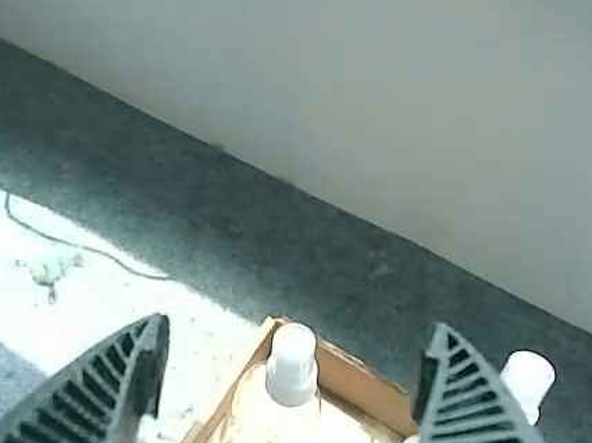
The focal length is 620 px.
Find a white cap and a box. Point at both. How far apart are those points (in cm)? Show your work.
White cap: at (291, 368), depth ≈ 25.0 cm
Box: at (366, 410), depth ≈ 37.9 cm
Gap across the image ≈ 8.2 cm
Depth gap = 37.9 - 25.0 = 12.9 cm
Total distance = √(gap across the image² + depth gap²) = √(8.2² + 12.9²) = 15.3 cm
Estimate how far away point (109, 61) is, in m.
0.510
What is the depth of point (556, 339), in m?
0.432
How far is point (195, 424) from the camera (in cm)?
32.3
